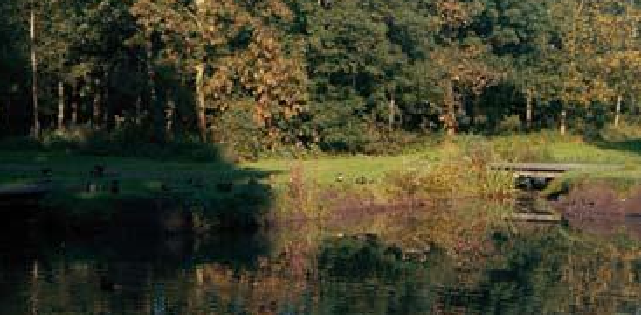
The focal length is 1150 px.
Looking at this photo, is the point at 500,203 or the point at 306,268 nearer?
the point at 306,268

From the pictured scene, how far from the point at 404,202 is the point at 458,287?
14.2 m

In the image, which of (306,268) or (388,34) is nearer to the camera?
(306,268)

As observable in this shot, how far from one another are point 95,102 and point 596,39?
27.5m

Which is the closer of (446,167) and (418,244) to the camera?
(418,244)

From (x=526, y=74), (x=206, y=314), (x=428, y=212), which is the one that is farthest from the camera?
(x=526, y=74)

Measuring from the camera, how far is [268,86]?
46397 mm

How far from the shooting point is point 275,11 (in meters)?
46.1

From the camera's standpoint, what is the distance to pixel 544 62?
6101 centimetres

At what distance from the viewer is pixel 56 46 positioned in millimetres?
49122

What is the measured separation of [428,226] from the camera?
113 feet

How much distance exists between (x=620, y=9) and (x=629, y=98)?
5597 millimetres

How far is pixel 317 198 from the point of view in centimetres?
3555

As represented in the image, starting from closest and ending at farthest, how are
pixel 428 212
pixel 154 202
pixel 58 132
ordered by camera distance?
pixel 154 202 → pixel 428 212 → pixel 58 132

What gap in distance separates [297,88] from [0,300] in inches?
1052

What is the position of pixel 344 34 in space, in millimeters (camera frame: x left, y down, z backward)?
(-1044, -5258, -49157)

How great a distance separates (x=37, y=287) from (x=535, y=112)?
50638 mm

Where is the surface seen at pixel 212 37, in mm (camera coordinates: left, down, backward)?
(4272, -4718, -45222)

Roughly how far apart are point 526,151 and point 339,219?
18.8 m

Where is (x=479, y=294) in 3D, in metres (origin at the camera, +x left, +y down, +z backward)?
(-3.17, 2.73, -23.50)

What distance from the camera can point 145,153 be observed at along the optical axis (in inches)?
1776

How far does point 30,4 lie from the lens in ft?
159

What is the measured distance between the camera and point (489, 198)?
39.8 metres
